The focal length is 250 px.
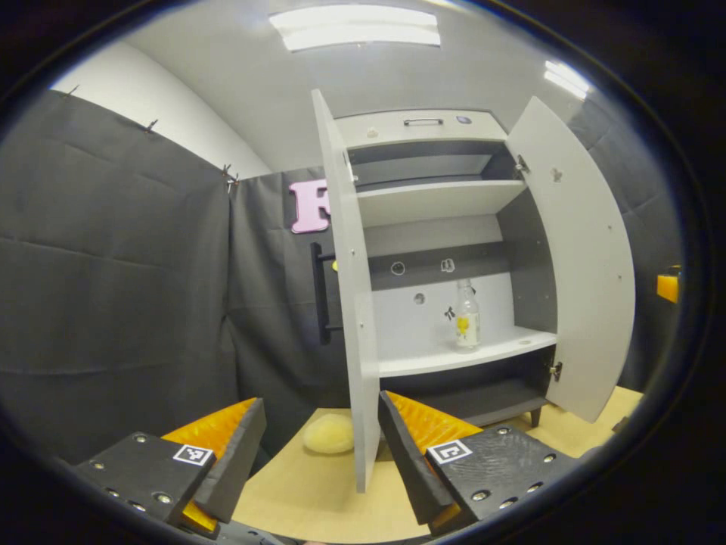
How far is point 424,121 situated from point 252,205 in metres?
0.993

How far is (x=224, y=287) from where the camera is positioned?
1000mm

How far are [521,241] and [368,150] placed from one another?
534mm

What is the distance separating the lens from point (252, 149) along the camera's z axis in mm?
2409

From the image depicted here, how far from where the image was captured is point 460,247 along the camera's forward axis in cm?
76.2

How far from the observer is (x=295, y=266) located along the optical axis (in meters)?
1.052

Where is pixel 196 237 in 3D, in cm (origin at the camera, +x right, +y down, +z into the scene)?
(-73.9, -18.8, 88.7)

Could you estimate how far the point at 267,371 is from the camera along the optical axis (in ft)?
3.053

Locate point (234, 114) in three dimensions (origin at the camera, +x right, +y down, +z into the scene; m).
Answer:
(-1.244, -1.946, 1.778)

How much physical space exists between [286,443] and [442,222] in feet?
4.331

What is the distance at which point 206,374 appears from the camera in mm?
741

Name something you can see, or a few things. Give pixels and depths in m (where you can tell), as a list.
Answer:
- grey cabinet (432,198): 0.594 m
- black bar handle (319,291)
- clear bottle (467,316)

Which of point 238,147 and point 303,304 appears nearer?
point 303,304

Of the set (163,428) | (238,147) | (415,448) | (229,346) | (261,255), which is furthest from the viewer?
(238,147)

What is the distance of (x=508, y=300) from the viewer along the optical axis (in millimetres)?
723

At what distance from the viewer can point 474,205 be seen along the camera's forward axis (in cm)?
66.0

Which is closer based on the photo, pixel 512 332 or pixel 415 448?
pixel 415 448

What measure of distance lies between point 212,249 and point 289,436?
111.7cm
